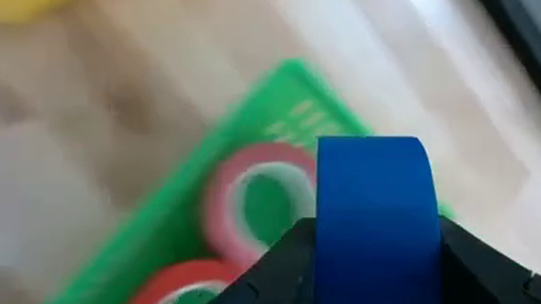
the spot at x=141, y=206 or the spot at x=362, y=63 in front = spot at x=141, y=206
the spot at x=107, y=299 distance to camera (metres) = 0.204
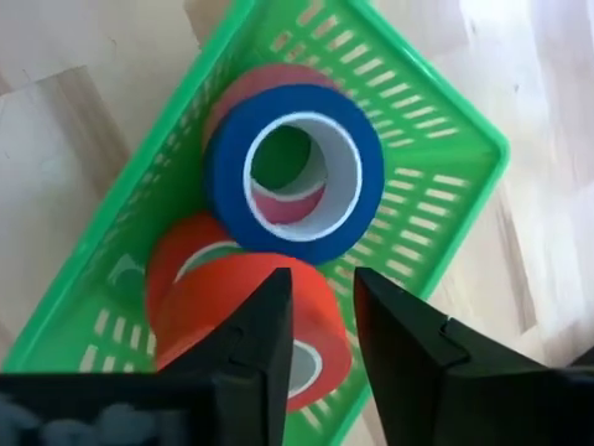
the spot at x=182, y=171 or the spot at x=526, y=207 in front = spot at x=182, y=171
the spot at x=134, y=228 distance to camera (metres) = 0.162
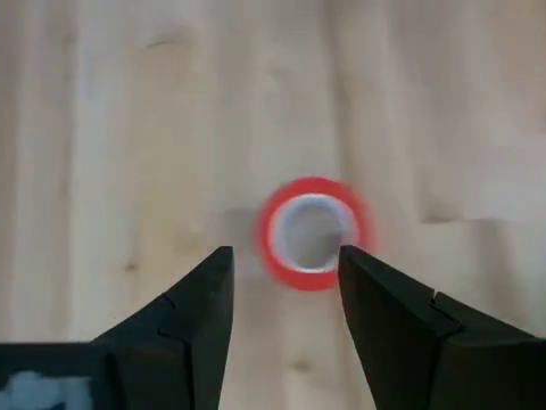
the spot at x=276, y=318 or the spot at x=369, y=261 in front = spot at x=369, y=261
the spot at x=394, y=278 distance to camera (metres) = 0.087
